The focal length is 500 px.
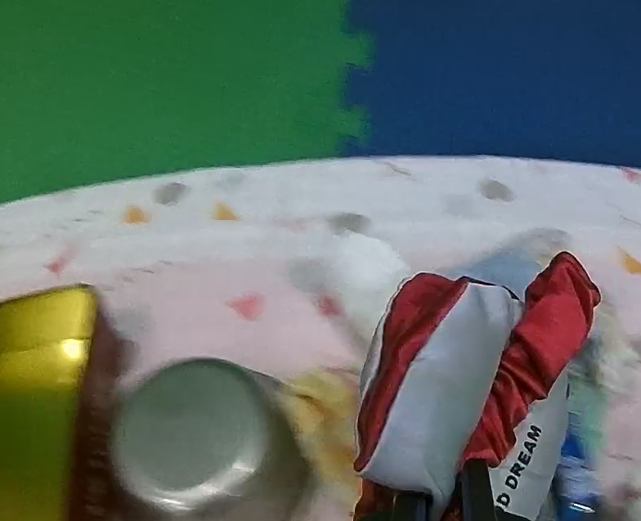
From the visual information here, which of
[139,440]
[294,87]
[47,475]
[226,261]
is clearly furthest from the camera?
[294,87]

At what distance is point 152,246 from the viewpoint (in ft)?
1.310

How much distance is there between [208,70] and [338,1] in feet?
0.413

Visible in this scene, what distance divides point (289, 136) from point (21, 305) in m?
0.282

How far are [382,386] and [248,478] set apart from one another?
0.413ft

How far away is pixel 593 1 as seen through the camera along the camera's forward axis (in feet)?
1.212

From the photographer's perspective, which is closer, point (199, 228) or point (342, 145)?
point (199, 228)

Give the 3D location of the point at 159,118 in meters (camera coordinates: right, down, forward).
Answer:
(-0.157, -0.136, 0.451)

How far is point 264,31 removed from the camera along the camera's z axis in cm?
41.0

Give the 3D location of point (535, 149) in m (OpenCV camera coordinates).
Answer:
(0.211, -0.119, 0.472)

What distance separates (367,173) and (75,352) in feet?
0.941

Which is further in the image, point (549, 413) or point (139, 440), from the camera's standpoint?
point (139, 440)

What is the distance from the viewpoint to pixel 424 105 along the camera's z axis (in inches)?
17.92

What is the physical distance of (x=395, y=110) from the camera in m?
0.460

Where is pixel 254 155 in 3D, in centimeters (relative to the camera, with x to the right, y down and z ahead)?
(-6.6, -10.1, 48.1)

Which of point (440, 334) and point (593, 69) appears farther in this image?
point (593, 69)

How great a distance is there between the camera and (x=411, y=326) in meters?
0.128

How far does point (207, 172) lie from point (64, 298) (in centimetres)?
20.6

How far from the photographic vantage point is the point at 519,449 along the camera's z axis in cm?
13.2

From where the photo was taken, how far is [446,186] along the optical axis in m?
0.435

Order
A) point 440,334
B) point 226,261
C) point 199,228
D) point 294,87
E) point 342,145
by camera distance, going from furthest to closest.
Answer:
point 342,145 > point 294,87 > point 199,228 > point 226,261 > point 440,334

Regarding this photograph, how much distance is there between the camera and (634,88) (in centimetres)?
42.1

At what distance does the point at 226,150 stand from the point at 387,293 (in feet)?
0.843
